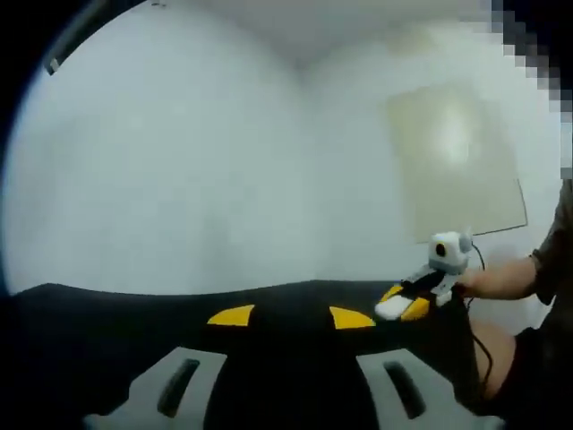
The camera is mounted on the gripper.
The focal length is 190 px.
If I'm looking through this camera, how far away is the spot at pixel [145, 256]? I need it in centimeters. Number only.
43.3

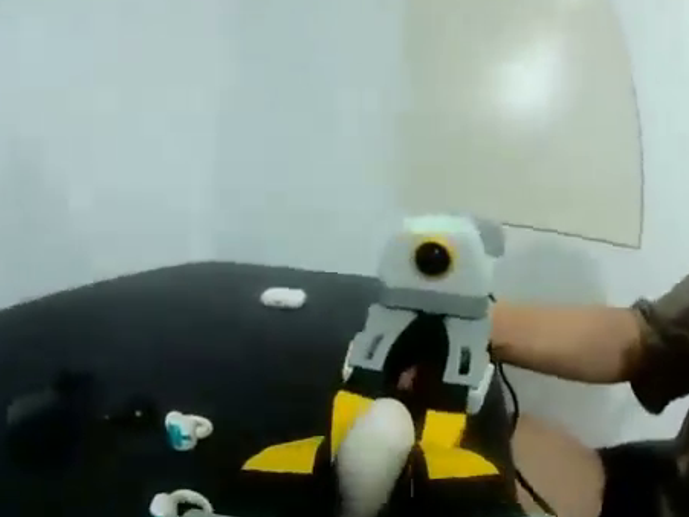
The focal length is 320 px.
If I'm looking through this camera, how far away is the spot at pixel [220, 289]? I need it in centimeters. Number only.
49.8

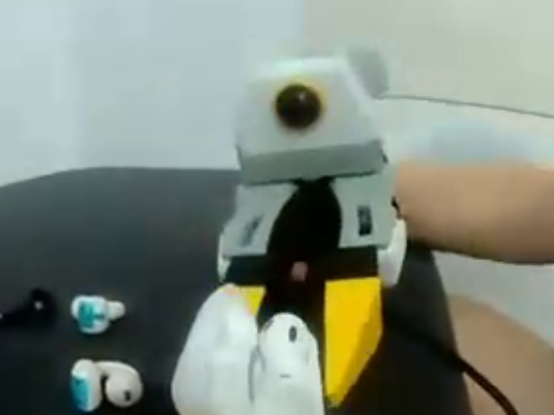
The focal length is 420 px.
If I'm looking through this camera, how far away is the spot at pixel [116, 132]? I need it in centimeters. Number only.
79.9

